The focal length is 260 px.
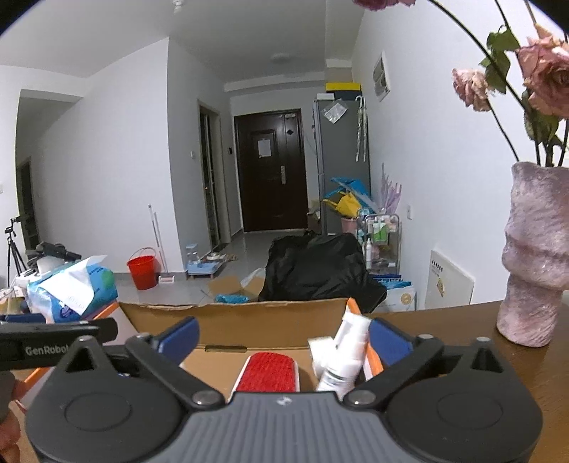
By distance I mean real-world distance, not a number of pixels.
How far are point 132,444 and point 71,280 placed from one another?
38.0 cm

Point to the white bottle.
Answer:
(346,356)

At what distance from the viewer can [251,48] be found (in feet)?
8.41

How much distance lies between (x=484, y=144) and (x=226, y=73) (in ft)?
12.98

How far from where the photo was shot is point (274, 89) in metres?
3.83

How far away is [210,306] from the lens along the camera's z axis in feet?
1.03

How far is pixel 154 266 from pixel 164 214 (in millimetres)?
561

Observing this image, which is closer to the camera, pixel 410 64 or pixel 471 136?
pixel 471 136

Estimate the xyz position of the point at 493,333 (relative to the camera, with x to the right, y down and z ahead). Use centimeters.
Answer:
(30.2, 11.0, 28.5)

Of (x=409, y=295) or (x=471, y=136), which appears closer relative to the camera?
(x=471, y=136)

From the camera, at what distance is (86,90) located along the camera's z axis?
207.2 cm

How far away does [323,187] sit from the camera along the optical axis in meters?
2.67

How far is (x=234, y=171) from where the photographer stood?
4.28 m

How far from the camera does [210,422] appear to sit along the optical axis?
46 mm

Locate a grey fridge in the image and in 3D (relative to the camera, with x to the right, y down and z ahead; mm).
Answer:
(341,160), at (577, -998, 2572)

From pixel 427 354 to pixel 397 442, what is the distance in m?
0.04

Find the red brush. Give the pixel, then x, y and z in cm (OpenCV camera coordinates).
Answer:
(266, 372), at (-1.6, 10.2, 22.0)

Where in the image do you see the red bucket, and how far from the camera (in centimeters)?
(142, 267), 241.7 centimeters

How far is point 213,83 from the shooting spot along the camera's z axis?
324.1cm

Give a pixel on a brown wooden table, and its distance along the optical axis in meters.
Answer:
(458, 326), 0.321 meters

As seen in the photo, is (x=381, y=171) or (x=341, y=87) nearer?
(x=381, y=171)

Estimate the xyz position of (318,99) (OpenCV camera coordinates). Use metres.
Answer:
(0.348, -1.635, 2.396)
